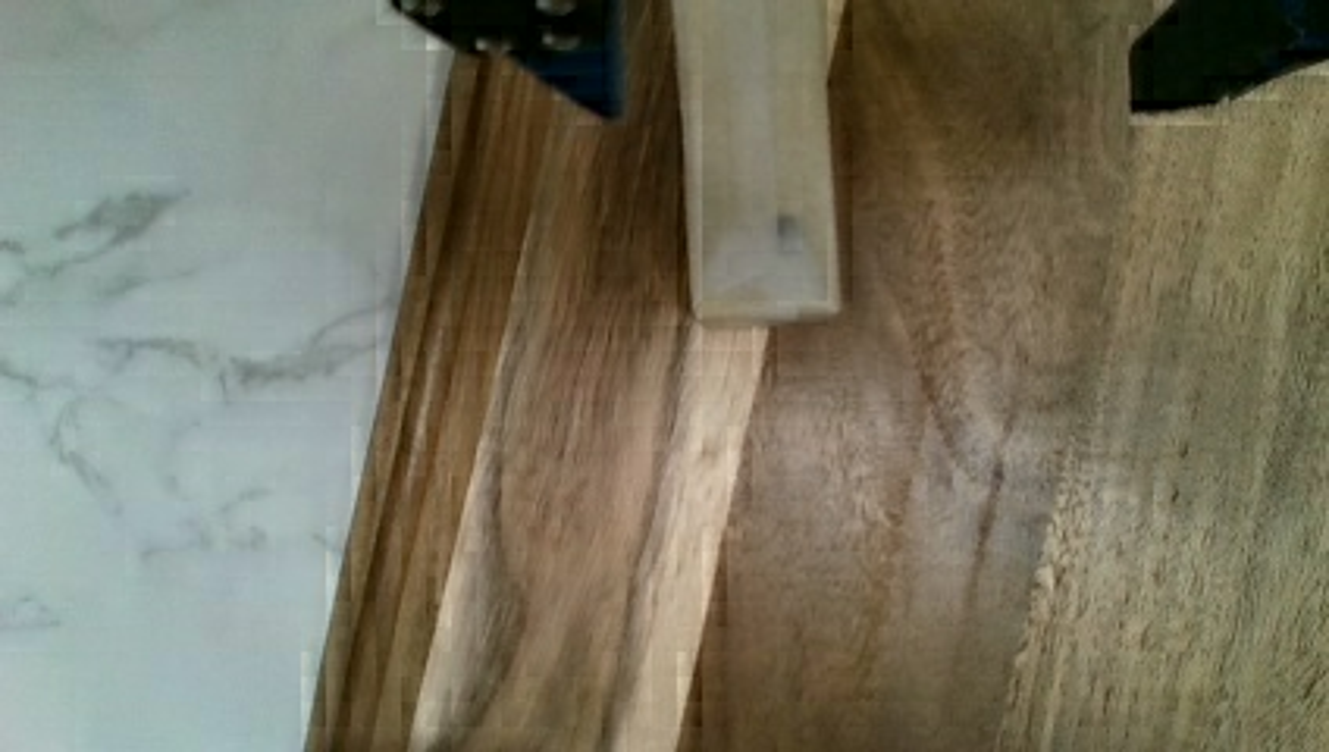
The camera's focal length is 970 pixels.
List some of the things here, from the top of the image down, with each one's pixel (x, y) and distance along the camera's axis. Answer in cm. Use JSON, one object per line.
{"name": "light wooden block", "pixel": [753, 73], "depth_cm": 20.2}
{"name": "wooden cutting board", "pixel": [1051, 471], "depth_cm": 22.9}

